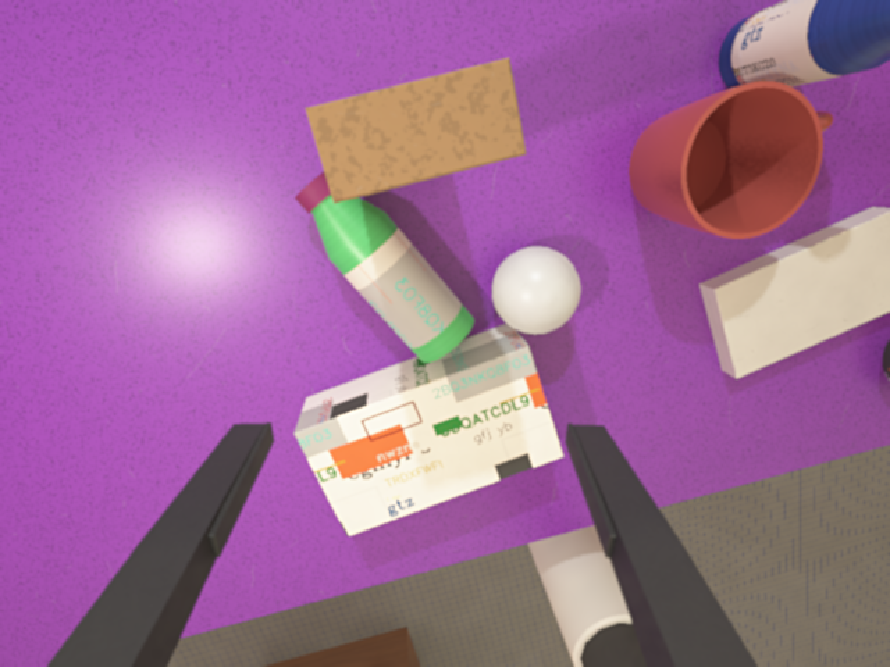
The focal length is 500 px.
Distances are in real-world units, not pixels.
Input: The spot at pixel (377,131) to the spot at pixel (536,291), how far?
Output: 199 millimetres
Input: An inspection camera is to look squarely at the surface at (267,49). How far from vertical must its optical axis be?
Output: 0°
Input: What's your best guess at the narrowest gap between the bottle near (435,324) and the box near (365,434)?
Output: 5 millimetres
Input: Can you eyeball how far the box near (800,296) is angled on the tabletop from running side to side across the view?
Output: 23°
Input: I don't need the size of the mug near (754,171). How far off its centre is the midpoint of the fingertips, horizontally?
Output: 220 millimetres
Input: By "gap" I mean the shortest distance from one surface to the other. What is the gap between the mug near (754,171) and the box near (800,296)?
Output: 57 millimetres
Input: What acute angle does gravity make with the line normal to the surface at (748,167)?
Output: 84°
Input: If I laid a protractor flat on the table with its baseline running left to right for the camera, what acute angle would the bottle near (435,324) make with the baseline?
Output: 51°
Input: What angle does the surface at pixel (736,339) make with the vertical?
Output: 89°
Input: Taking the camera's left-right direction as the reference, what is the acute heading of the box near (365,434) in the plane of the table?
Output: 19°
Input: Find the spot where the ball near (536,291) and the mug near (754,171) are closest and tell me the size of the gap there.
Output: 69 millimetres
